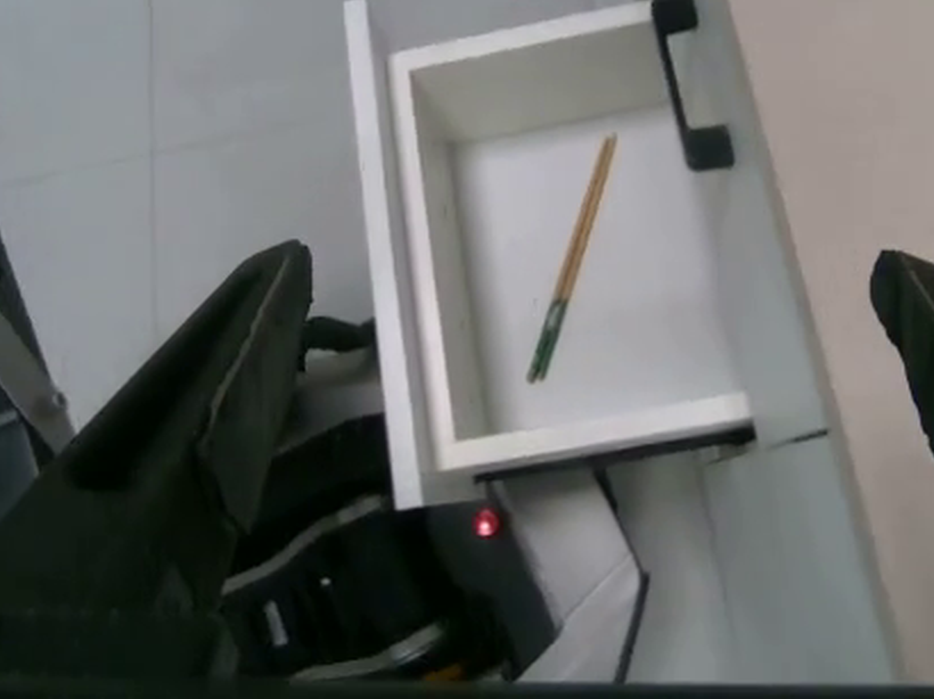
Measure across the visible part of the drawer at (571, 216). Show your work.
Actual size ≈ 33.0 cm
Edge pixels: (551, 21), (596, 454)
Size in the image = √((596 - 551)² + (454 - 21)²) = 435 px
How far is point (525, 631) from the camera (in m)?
0.736
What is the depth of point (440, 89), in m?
0.624
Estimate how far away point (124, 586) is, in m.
0.071
